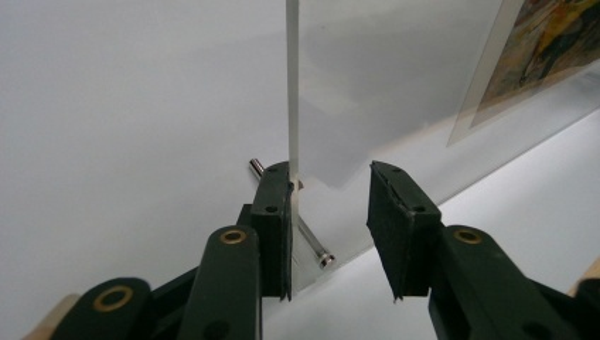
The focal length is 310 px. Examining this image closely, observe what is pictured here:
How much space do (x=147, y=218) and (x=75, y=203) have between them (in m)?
0.03

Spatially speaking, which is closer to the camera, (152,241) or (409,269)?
(409,269)

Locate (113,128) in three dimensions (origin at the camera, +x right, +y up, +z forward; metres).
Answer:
(-0.103, 0.023, 0.168)

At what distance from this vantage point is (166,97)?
0.613ft

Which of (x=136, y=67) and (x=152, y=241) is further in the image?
(x=136, y=67)

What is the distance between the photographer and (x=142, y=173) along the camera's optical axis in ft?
0.51

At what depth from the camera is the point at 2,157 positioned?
148mm

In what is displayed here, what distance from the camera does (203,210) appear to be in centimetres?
15.0

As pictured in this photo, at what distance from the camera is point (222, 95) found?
0.640 feet

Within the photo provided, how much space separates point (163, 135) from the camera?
0.560 feet

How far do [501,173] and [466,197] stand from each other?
3.8 cm

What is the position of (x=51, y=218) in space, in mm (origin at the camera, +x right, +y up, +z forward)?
(-112, -22, 137)

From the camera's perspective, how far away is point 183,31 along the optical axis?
22.5 centimetres

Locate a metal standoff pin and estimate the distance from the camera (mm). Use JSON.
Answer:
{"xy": [312, 240], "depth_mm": 148}

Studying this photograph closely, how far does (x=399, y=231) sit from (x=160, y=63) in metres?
0.19

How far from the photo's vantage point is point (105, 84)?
0.18 metres

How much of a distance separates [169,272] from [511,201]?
197 mm

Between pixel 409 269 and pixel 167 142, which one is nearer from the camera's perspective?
pixel 409 269
